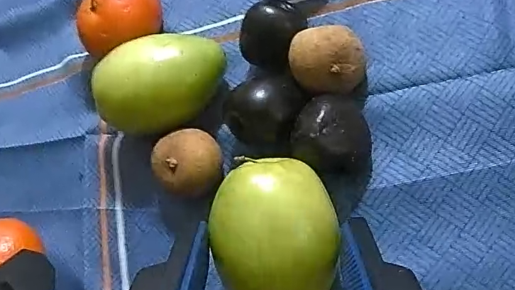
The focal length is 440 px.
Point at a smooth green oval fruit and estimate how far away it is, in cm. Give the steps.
Position in the image: (151, 83)
Edges: (158, 34), (158, 132)
Size in the image = 132 - 34 = 98 px
Real size: about 3.6 cm
Distance from the camera = focal length * real size / size in the image = 440 * 3.6 / 98 = 16.2 cm
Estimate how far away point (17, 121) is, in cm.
21.9
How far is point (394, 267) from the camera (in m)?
0.093
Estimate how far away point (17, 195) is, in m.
0.206
